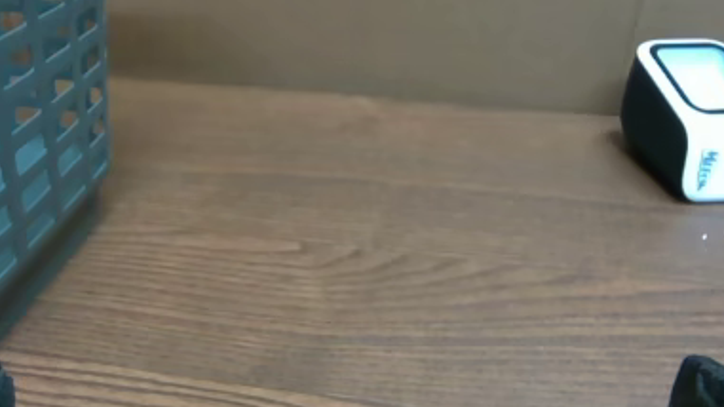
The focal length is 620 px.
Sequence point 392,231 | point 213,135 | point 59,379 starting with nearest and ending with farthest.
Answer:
point 59,379 < point 392,231 < point 213,135

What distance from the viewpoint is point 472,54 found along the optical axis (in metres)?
0.598

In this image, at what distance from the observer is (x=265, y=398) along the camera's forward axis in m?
0.300

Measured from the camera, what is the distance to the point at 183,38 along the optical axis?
63.5 centimetres

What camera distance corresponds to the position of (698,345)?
34.6cm

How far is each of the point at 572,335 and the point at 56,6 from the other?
1.071ft

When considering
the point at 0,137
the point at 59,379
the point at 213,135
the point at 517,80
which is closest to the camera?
the point at 0,137

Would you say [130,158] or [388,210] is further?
[130,158]

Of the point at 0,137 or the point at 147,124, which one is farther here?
the point at 147,124

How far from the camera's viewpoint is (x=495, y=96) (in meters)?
0.616

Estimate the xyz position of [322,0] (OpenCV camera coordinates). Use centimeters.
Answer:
(-3.9, -19.8, 59.3)

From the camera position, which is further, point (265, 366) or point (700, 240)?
point (700, 240)

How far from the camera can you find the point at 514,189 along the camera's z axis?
0.479 m

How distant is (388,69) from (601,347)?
1.195ft

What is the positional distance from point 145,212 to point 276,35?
26.5 cm

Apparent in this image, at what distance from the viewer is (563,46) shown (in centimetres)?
58.1

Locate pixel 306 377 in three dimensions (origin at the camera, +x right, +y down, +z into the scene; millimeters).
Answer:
(-28, 87, 313)

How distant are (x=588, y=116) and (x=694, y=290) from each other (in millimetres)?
256

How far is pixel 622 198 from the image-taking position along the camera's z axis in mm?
475

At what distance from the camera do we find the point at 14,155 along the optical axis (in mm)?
291

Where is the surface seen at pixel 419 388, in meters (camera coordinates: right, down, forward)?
(0.028, 0.091, 0.310)

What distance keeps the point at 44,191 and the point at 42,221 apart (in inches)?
0.74

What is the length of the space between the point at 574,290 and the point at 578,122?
0.838 feet
